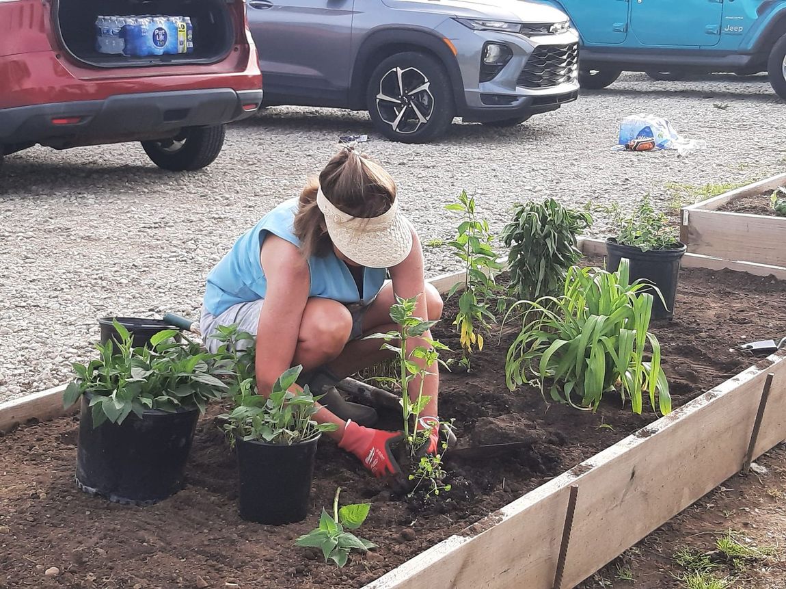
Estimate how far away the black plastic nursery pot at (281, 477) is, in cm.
236.7
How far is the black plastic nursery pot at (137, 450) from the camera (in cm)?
245.3
